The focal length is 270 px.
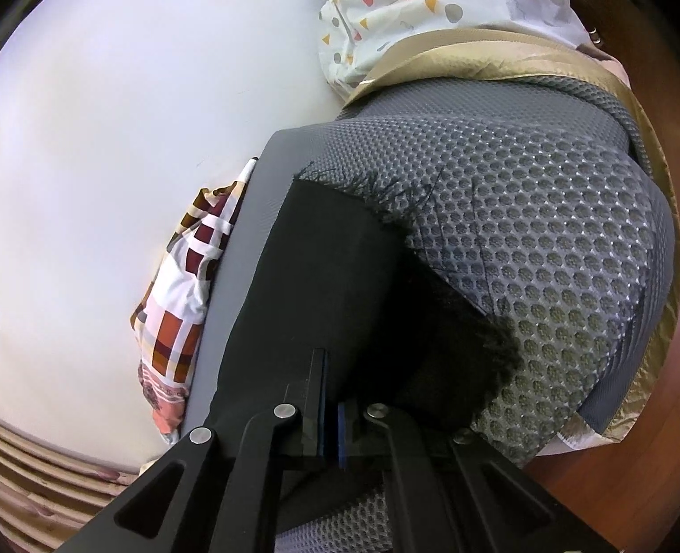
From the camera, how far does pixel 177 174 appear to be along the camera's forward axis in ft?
1.783

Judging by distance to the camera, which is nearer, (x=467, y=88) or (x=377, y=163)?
(x=377, y=163)

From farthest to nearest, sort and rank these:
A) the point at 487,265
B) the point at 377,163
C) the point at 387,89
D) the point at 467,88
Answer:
the point at 387,89 → the point at 467,88 → the point at 377,163 → the point at 487,265

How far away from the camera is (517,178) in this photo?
3.08 inches

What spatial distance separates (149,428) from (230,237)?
0.847 meters

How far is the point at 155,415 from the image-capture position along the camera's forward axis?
615 mm

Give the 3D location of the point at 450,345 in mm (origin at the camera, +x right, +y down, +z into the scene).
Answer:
(38, 24, 87)

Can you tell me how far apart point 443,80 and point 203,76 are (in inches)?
22.07

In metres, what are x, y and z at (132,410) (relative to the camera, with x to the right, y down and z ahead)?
(-0.753, 0.476, 0.680)

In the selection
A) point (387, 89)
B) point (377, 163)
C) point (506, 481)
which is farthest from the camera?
point (387, 89)

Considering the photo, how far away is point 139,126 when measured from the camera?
1.473ft

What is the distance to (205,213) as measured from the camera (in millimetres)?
590

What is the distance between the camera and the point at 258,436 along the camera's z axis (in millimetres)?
64

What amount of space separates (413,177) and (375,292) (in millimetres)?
63

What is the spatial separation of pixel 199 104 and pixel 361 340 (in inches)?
26.63

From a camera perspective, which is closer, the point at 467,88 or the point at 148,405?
the point at 467,88

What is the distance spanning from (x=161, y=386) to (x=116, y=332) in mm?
249

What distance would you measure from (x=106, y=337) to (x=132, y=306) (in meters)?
0.158

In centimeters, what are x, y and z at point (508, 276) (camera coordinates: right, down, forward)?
(5.5, -0.1, 7.7)

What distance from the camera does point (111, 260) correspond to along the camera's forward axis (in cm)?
53.7

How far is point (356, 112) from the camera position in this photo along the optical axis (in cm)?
38.0

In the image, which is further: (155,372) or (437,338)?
(155,372)

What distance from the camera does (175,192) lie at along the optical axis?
21.97 inches
